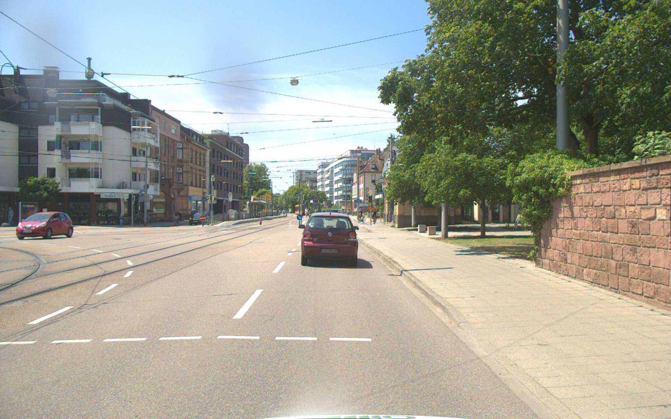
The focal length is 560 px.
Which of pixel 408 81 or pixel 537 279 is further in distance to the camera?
pixel 408 81

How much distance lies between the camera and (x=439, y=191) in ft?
101

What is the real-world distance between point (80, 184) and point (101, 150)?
4.14 m

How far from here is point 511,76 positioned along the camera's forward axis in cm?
1782

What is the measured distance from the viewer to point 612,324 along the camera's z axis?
7286 millimetres

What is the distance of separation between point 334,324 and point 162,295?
14.4 feet

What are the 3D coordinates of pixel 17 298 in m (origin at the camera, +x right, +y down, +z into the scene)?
(-6.12, 1.67, 10.70)

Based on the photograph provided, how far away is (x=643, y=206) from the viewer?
8717 millimetres

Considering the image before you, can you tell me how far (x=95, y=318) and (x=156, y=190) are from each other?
64395mm

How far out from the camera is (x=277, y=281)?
1237 centimetres

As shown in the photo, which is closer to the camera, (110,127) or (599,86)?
(599,86)

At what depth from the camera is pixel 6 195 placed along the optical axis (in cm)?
5773

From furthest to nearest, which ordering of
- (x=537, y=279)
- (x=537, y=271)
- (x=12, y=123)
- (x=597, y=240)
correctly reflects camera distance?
1. (x=12, y=123)
2. (x=537, y=271)
3. (x=537, y=279)
4. (x=597, y=240)

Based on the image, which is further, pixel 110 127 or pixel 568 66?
pixel 110 127

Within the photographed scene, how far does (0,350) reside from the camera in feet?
21.4

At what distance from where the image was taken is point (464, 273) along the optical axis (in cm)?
1263

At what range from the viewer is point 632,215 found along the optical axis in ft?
29.7

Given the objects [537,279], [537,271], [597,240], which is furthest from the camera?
[537,271]

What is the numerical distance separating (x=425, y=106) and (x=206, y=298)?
34.0ft

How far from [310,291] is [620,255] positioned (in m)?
5.50

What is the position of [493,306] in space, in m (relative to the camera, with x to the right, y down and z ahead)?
(2.34, 1.47, 8.66)

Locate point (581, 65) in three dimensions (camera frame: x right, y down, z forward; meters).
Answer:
(5.44, -3.04, 12.78)

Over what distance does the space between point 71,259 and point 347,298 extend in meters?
13.5
